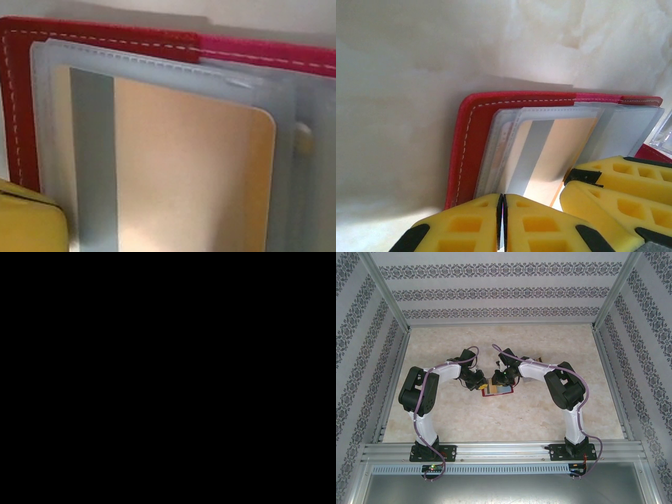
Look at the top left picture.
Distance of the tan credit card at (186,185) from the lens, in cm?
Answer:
Roughly 9.9 centimetres
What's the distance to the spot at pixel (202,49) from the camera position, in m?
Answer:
Roughly 0.091 metres
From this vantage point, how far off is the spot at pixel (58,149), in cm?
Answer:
Roughly 11.7 centimetres
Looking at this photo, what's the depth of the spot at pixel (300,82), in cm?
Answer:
Roughly 8.0 centimetres
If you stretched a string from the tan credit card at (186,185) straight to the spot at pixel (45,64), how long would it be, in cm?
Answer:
Roughly 4.6 centimetres
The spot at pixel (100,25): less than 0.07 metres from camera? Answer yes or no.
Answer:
No
